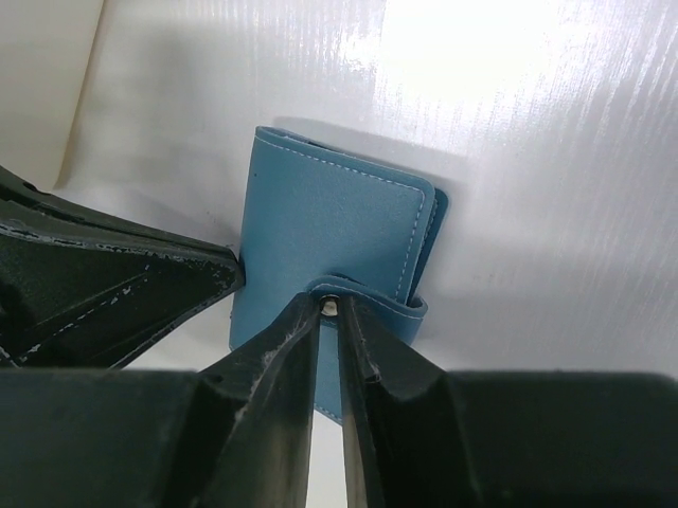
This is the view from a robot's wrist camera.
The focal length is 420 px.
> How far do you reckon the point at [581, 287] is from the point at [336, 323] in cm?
8.2 cm.
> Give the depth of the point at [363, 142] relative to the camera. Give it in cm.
15.2 cm.
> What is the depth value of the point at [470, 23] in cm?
12.6 cm.
